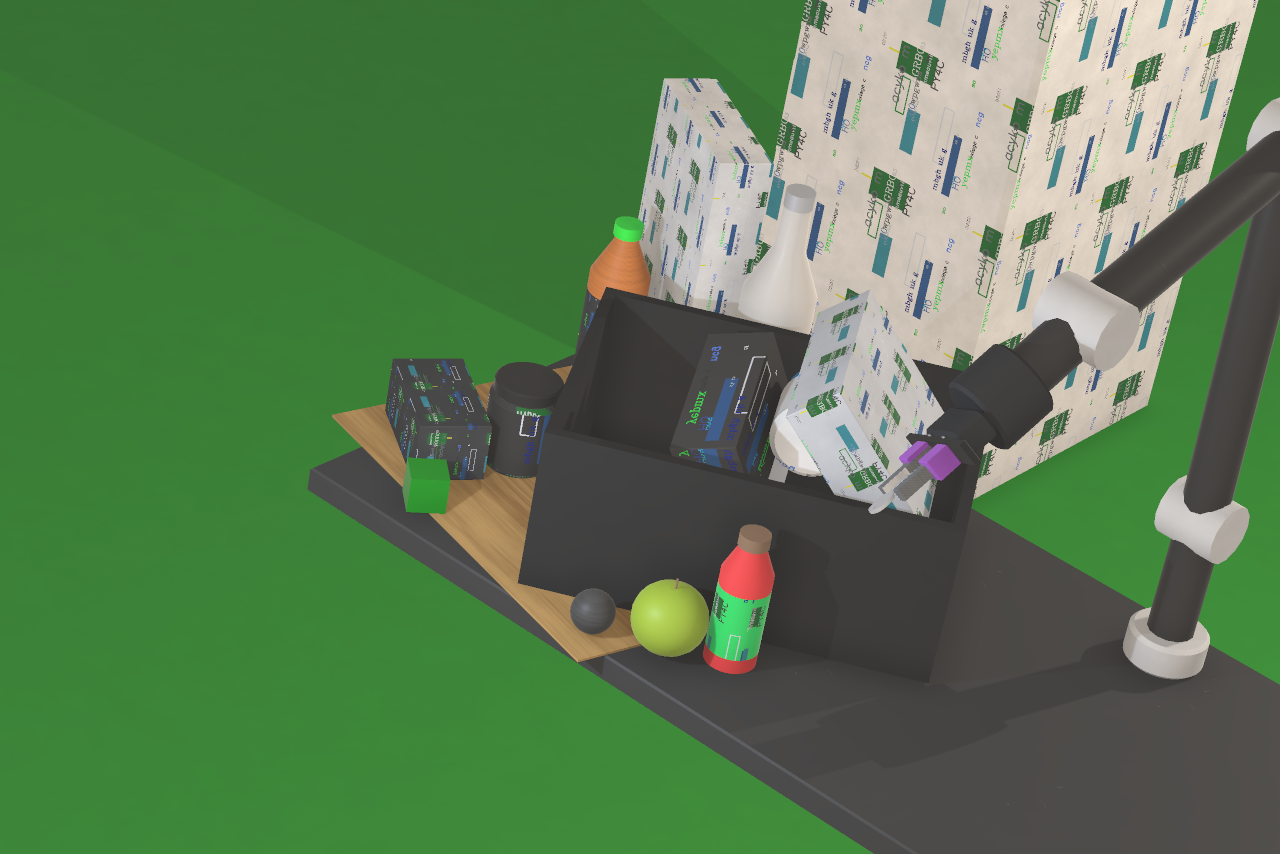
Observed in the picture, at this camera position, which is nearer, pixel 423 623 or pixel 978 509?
pixel 423 623

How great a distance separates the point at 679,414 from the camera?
366.6 cm

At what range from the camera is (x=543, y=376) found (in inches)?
141.73

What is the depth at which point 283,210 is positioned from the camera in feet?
19.009

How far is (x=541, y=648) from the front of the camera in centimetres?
486.9

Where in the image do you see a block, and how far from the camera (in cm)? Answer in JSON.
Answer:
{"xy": [426, 485], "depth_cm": 351.6}

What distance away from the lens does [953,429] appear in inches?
116.52

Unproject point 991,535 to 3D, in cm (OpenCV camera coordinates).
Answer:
(35.5, 11.0, 367.2)

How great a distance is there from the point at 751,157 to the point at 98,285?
2113mm

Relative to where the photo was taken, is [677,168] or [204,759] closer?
[677,168]

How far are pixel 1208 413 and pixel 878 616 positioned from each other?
1.179 feet

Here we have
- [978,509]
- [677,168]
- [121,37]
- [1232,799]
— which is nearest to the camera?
[1232,799]

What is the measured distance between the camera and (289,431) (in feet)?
17.166

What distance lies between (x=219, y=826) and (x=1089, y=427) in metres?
1.726

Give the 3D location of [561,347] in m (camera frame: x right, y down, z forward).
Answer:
(-0.120, -0.122, 5.566)

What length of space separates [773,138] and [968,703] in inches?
117.83

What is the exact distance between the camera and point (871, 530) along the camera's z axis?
3.354 m

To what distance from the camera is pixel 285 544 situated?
4.982 m

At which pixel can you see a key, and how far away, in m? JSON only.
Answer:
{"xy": [883, 500], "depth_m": 2.972}
